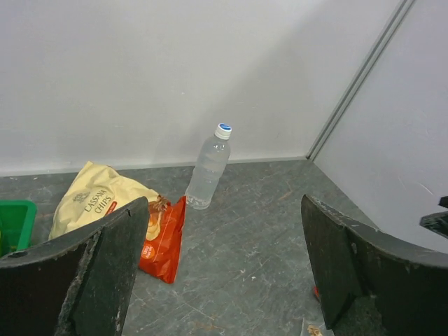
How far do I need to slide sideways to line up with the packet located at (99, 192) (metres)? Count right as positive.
-0.238
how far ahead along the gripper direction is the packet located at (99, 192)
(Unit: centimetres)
21.7
